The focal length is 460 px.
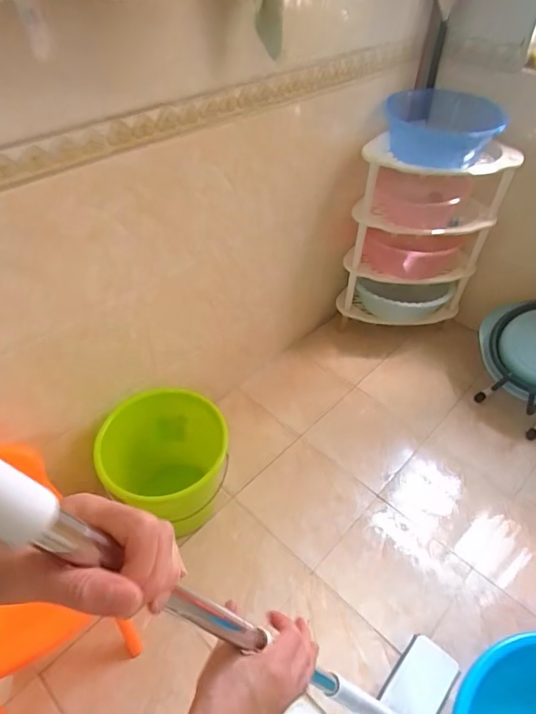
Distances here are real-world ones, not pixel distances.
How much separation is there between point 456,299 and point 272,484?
3.328 feet

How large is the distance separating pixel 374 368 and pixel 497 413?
440 mm

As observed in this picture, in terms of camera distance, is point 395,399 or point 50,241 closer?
point 50,241

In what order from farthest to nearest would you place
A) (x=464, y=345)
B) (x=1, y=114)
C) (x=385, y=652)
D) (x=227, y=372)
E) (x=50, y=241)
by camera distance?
(x=464, y=345)
(x=227, y=372)
(x=385, y=652)
(x=50, y=241)
(x=1, y=114)

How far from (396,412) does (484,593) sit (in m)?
0.586

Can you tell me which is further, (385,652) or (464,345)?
(464,345)

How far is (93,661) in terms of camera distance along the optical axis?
1059mm

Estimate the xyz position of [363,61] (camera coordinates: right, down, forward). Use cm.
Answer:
(26.2, -81.1, 126.5)

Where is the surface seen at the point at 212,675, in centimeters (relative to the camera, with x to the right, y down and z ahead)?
(-4.5, 26.1, 37.8)

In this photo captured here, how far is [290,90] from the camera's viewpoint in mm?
1134

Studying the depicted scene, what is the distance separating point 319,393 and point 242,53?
3.538ft

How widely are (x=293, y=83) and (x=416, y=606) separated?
4.366 feet

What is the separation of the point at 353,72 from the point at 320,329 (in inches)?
34.97

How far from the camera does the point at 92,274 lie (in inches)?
36.83

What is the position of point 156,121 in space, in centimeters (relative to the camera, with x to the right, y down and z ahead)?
(-21.3, -44.9, 88.0)

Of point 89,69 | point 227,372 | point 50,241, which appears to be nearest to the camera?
point 89,69

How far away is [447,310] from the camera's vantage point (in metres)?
1.809

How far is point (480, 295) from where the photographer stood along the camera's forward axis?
71.25 inches

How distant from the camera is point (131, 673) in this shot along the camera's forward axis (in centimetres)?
104.9

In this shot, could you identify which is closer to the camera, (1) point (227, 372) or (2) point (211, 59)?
(2) point (211, 59)

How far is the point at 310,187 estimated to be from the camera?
4.584 feet

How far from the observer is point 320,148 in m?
1.326

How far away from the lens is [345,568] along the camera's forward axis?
121.3 cm
